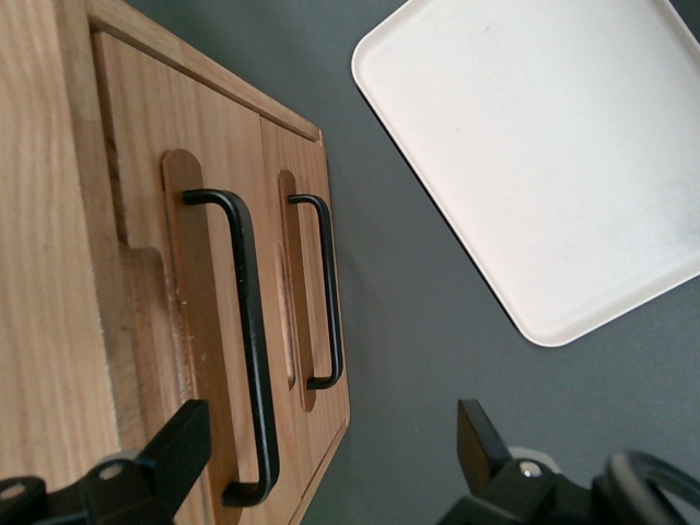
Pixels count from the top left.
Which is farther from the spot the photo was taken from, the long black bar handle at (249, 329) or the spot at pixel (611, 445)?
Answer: The spot at pixel (611, 445).
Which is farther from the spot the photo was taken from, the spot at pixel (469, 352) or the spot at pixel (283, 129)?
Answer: The spot at pixel (469, 352).
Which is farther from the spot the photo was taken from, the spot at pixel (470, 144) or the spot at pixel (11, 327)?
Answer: The spot at pixel (470, 144).
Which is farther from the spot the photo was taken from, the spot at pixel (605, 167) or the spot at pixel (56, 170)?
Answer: The spot at pixel (605, 167).
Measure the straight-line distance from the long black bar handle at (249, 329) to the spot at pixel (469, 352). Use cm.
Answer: About 31.5 centimeters.
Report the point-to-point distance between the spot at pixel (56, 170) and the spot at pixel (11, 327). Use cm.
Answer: About 6.9 centimeters.
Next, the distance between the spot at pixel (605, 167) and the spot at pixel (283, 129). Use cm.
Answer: About 30.9 centimeters.
